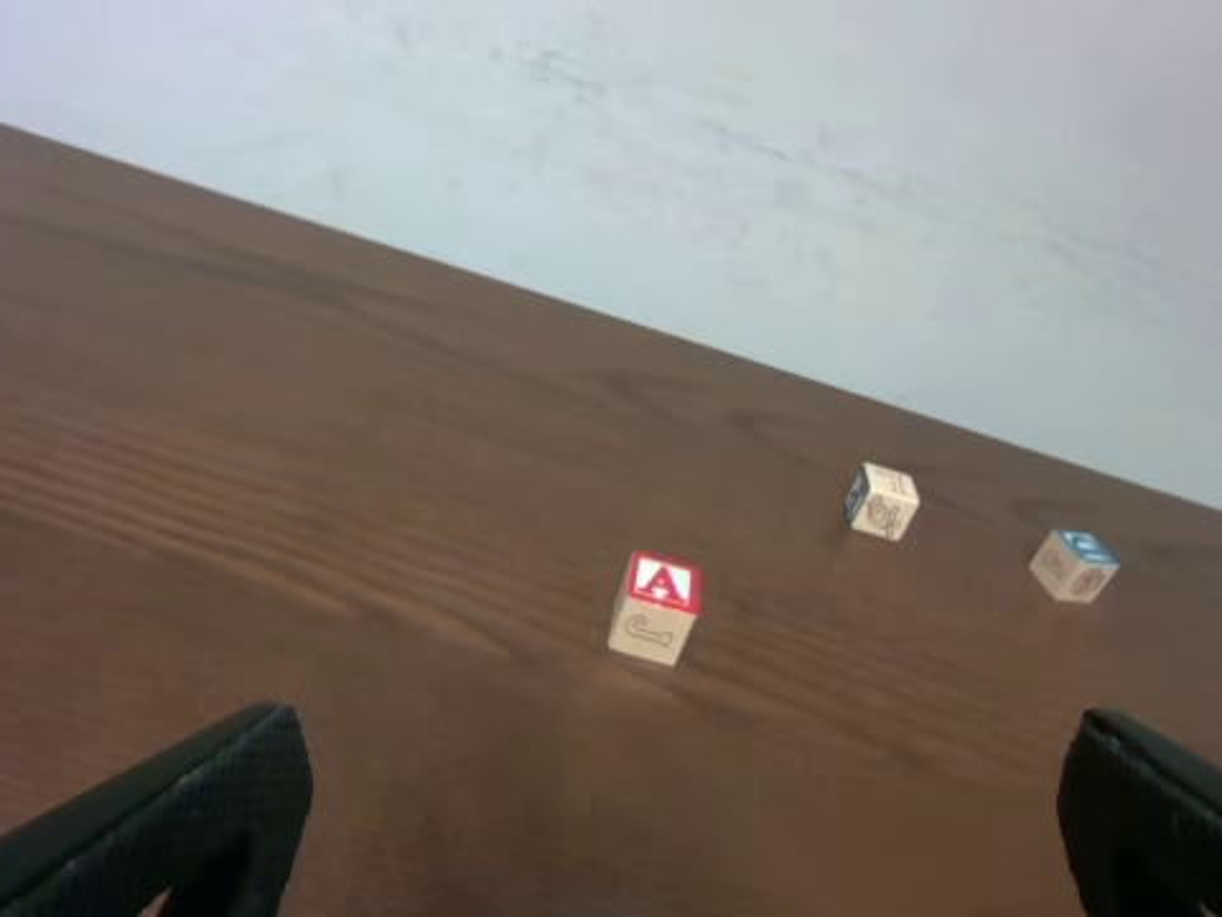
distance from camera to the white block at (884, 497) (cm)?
45.8 cm.

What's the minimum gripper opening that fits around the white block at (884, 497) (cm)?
3.8 cm.

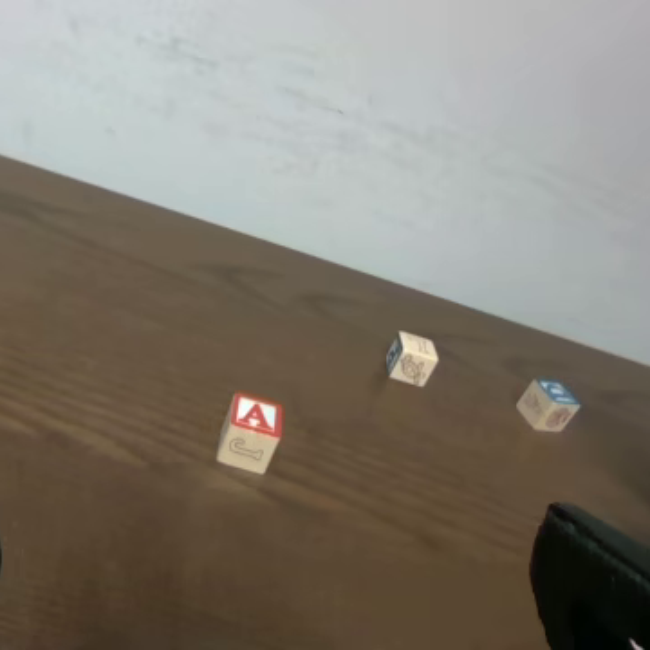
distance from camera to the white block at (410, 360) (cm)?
45.8 cm.

